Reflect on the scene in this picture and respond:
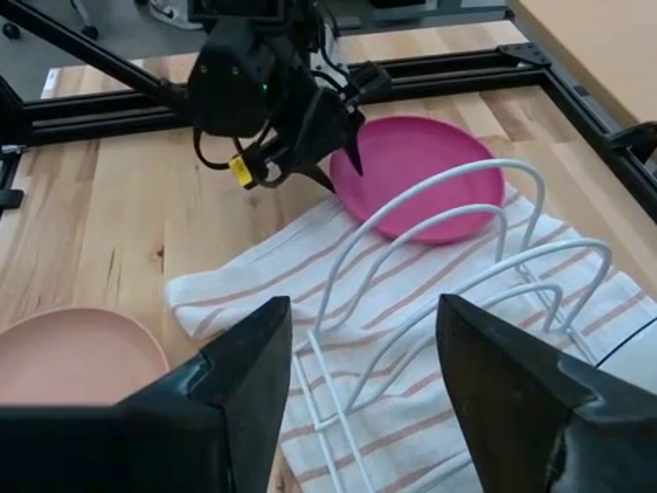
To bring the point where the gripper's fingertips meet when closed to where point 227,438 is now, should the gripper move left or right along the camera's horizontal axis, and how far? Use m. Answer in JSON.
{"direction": "left", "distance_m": 0.023}

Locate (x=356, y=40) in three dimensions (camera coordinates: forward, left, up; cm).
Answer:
(72.9, -4.6, 33.9)

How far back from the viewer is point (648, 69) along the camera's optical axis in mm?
670

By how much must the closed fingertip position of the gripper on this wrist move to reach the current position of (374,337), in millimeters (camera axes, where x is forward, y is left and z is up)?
(287, -31, -63)

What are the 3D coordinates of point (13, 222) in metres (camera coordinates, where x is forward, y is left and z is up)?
(0.504, 0.363, 0.028)

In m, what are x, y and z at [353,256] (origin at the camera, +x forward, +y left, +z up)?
(0.454, -0.026, -0.010)

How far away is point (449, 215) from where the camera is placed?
0.434m

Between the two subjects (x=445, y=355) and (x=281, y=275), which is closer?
(x=445, y=355)

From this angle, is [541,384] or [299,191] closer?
[541,384]

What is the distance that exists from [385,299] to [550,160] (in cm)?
29.8

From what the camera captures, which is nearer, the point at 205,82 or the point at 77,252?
the point at 205,82

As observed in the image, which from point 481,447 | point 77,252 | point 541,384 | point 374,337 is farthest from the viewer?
point 77,252

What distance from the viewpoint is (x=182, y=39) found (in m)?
2.199

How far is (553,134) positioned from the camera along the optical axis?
1.899 feet

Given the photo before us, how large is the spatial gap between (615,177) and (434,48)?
1.123 feet

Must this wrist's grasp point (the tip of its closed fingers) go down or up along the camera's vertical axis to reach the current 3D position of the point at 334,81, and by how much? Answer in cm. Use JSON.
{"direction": "up", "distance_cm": 18.0}

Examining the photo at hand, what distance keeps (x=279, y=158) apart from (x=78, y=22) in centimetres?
250.9

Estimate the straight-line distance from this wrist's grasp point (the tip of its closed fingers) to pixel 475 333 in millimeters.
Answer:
31

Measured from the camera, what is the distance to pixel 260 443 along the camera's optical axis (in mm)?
76

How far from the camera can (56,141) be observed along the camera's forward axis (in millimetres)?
586

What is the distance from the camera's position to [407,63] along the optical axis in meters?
0.649

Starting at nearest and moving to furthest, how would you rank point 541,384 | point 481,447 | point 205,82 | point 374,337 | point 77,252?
point 541,384, point 481,447, point 205,82, point 374,337, point 77,252

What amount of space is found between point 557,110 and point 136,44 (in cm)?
217.8

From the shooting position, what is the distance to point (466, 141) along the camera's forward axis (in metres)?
0.539

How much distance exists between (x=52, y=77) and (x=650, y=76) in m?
0.911

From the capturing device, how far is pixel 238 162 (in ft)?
1.413

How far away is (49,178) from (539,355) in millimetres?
617
